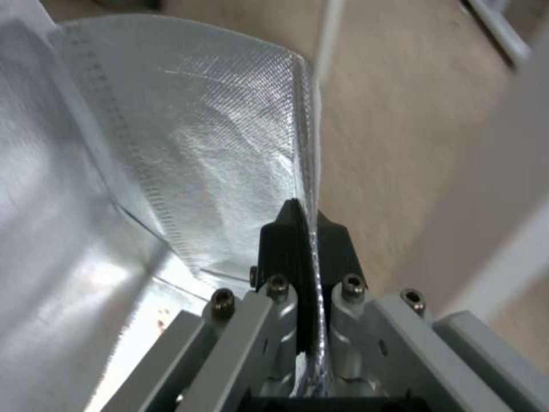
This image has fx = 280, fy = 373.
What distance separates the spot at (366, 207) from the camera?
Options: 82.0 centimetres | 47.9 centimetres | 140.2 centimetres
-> 47.9 centimetres
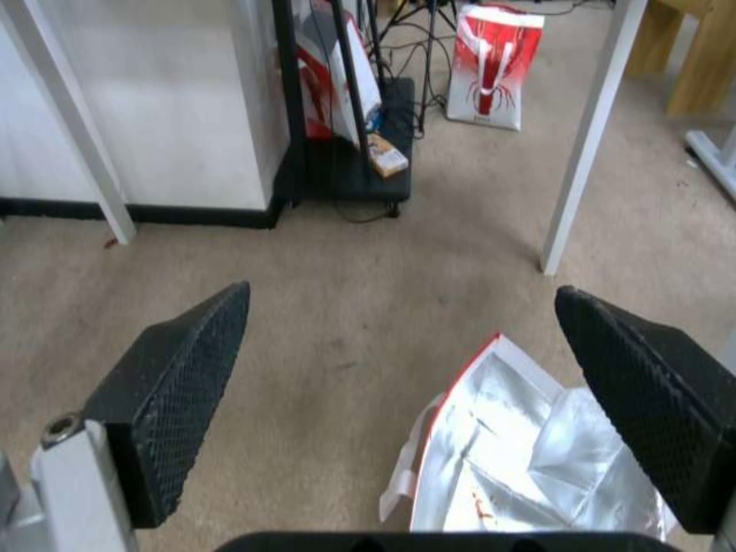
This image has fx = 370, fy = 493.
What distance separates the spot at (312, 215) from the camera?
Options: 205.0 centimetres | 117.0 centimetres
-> 117.0 centimetres
